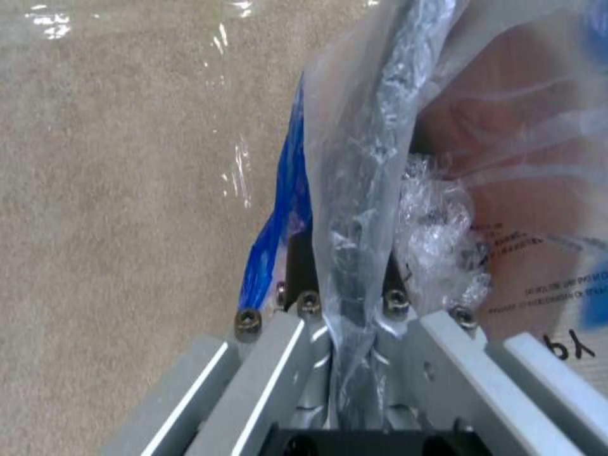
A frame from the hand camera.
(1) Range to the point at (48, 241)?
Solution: 34.2 cm.
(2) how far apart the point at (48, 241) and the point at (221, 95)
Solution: 23.4 cm.
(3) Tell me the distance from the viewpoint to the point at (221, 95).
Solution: 40.1 cm.
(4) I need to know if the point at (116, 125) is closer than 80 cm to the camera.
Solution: Yes.
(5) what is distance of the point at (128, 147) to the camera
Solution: 36.7 cm.
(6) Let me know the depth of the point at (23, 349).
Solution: 32.8 cm.
